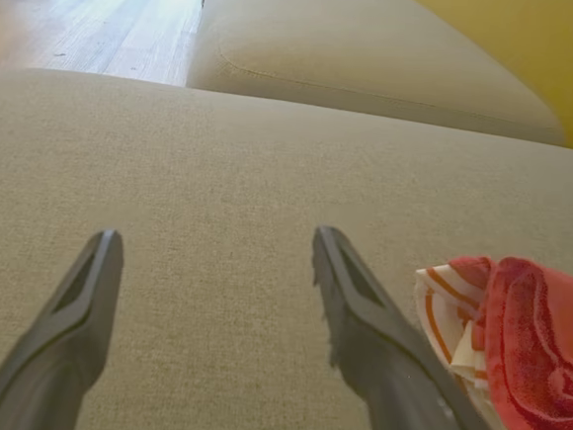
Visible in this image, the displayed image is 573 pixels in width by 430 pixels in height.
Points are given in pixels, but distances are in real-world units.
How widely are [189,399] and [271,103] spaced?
0.336m

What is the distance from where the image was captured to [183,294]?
23.9 cm

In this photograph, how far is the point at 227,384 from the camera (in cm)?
20.9

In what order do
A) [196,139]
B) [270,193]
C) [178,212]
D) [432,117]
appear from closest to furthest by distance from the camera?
[178,212] < [270,193] < [196,139] < [432,117]

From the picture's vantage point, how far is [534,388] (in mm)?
208

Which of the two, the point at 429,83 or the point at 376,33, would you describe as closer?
the point at 429,83

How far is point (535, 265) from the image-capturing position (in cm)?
23.2

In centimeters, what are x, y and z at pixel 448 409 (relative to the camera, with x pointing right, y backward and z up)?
(2.1, -6.7, -2.5)

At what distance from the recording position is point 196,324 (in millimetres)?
227

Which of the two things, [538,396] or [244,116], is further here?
[244,116]

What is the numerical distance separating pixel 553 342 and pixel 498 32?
3.223 feet

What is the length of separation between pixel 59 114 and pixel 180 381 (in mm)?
254

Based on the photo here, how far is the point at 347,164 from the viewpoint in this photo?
384 millimetres

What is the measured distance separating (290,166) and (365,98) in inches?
14.25

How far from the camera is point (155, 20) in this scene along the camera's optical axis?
1822mm

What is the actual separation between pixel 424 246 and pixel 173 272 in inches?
6.27

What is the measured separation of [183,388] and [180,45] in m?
1.634

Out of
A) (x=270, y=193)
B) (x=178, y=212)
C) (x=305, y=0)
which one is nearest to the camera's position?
(x=178, y=212)

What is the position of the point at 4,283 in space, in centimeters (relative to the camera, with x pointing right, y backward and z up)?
(-13.6, -21.7, -3.3)

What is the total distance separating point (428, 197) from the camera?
0.368 metres

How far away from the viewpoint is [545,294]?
9.04 inches

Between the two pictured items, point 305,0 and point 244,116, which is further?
point 305,0

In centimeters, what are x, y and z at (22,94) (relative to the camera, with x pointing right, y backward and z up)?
(-22.3, -38.0, 10.3)
